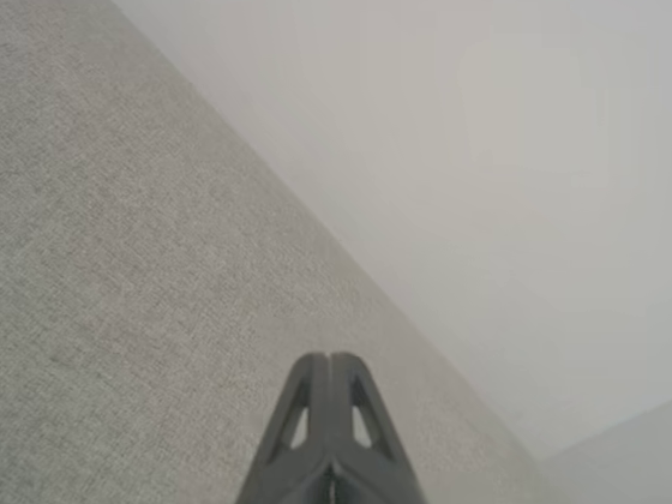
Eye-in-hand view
The surface at <521, 15> and the surface at <301, 173>: which is further from the camera? Answer in a sentence. Answer: Comparing the surface at <521, 15> with the surface at <301, 173>, the object at greater depth is the surface at <301, 173>.
Is the surface at <87, 213> further back in the scene than the surface at <16, 9>? Answer: no
How much distance separates the camera from the surface at <447, 47>? Answer in a sentence. Answer: Along the camera's viewing axis, the surface at <447, 47> is 63.5 cm out.
Verify: the surface at <354, 185> has smaller depth from the camera than the surface at <13, 85>. Answer: no
